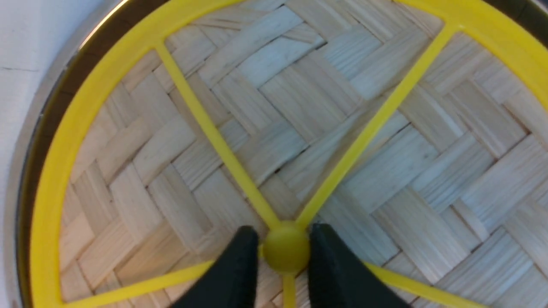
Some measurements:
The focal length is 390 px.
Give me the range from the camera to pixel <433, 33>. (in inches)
4.6
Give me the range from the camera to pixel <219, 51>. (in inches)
5.0
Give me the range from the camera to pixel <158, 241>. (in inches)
4.8
